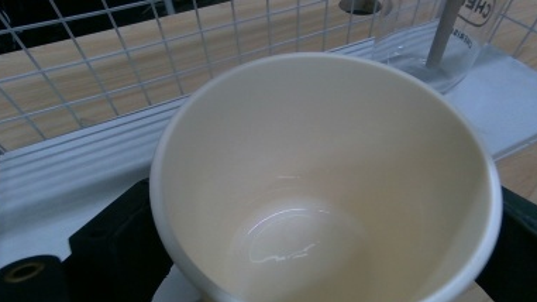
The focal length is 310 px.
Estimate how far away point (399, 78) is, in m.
0.093
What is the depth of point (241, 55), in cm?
29.1
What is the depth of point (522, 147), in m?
0.214
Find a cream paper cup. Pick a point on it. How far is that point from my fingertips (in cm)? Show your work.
Where the fingertips would meet: at (306, 189), depth ~ 11.4 cm
Cream paper cup: at (320, 191), depth ~ 14.1 cm
Forward = object depth - fingertip depth = 14.1 - 11.4 = 2.7 cm
Right of the fingertips ~ 0.9 cm
Down from the fingertips ~ 0.2 cm
Distance = sqrt(forward**2 + right**2 + down**2) = sqrt(2.7**2 + 0.9**2 + 0.2**2) = 2.9 cm
